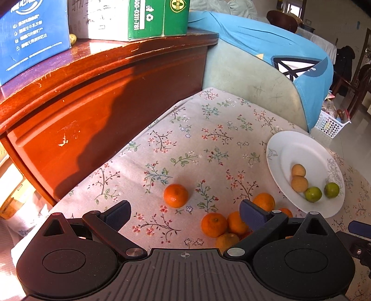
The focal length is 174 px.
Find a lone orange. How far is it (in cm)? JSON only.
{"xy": [175, 195], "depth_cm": 21.3}
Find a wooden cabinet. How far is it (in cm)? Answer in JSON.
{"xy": [93, 104], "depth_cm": 20.1}
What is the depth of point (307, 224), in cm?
7.0
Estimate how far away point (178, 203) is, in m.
0.215
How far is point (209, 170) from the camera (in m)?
0.272
